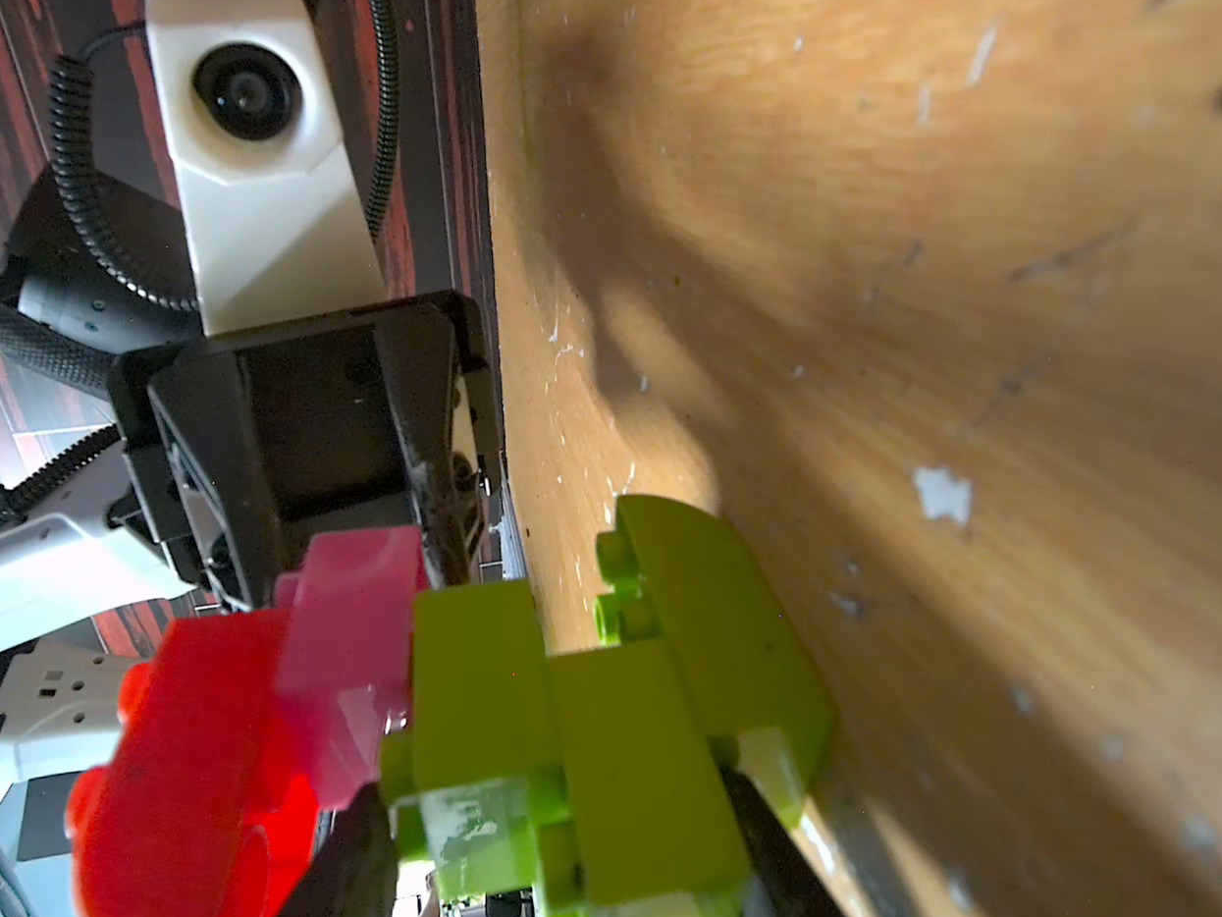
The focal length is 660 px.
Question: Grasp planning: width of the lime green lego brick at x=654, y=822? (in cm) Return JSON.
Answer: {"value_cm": 1.8}

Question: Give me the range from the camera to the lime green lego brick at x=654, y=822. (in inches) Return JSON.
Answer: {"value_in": 3.0}

